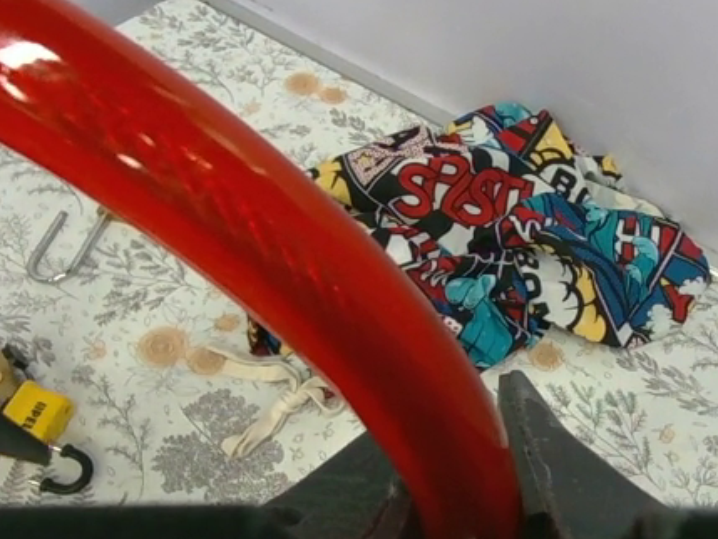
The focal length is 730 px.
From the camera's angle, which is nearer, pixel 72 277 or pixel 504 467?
pixel 504 467

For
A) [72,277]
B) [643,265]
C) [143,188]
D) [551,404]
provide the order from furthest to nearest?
1. [72,277]
2. [643,265]
3. [551,404]
4. [143,188]

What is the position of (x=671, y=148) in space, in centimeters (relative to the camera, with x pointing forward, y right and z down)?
(64.5, 29.3, -11.4)

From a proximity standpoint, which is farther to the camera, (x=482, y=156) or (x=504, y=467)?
(x=482, y=156)

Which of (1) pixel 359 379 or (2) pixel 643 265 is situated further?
(2) pixel 643 265

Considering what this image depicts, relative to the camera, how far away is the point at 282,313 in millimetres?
68

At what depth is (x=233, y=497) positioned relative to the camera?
54.9 cm

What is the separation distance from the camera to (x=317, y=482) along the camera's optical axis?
0.088 m

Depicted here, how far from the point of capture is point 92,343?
0.640 meters

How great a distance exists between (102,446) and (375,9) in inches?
20.12

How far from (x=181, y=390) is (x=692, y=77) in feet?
1.635

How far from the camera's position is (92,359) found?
631mm

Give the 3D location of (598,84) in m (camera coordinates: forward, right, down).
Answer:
(0.659, 0.225, -0.174)

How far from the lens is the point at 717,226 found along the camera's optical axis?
66.6 cm

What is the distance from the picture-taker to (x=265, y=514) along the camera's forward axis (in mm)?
40

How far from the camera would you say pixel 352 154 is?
0.703m

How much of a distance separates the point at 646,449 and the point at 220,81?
0.598m

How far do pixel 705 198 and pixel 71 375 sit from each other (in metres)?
0.581

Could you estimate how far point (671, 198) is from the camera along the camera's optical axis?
2.238 feet

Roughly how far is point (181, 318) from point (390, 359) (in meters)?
0.598

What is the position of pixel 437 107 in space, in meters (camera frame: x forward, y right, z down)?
(0.810, 0.090, -0.180)

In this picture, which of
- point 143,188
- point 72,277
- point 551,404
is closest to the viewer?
point 143,188
